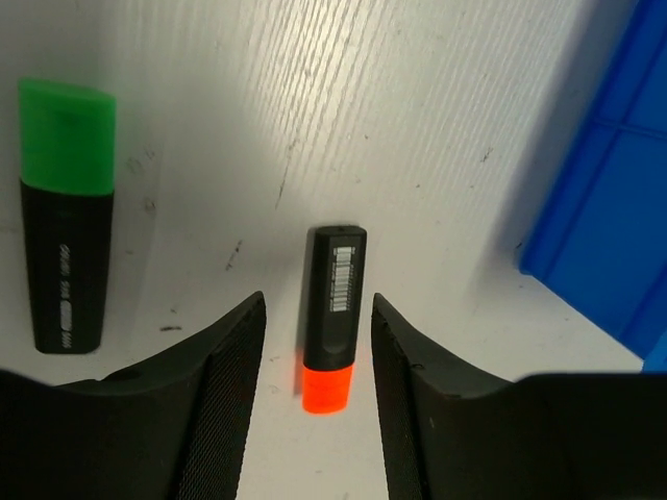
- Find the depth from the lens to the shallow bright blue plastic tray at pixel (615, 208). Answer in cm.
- 18.2 centimetres.
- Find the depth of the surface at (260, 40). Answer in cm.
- 14.1 centimetres.
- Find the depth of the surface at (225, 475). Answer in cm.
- 9.5 centimetres.
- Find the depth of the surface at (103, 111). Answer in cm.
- 12.7 centimetres.
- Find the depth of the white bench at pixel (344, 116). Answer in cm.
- 16.3 centimetres.
